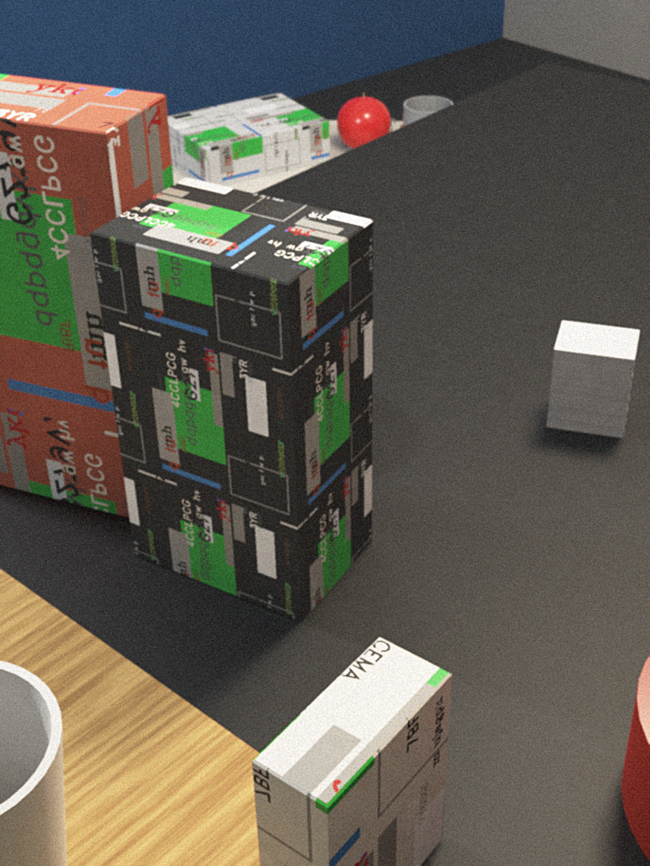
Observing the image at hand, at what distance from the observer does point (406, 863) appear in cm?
42.4

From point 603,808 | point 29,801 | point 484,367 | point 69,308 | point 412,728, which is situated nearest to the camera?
point 29,801

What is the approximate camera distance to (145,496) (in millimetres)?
555

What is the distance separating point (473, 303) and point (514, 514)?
22.3 cm

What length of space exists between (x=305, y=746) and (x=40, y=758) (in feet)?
0.304

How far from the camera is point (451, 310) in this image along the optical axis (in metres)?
0.781

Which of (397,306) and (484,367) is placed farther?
(397,306)

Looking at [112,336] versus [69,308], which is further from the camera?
[69,308]

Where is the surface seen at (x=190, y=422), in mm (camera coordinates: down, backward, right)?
(-4, -514, -57)

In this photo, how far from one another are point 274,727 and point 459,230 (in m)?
0.486

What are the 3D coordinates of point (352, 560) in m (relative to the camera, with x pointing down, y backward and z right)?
(0.060, -0.574, 0.013)

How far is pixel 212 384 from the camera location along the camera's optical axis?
19.49 inches

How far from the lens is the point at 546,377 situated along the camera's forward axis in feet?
2.333

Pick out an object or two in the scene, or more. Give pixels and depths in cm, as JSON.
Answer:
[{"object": "box", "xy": [242, 387], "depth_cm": 48.7}]

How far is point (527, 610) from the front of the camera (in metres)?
0.547

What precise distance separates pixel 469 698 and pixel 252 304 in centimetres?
18.7

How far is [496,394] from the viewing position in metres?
0.697

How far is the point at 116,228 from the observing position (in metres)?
0.490
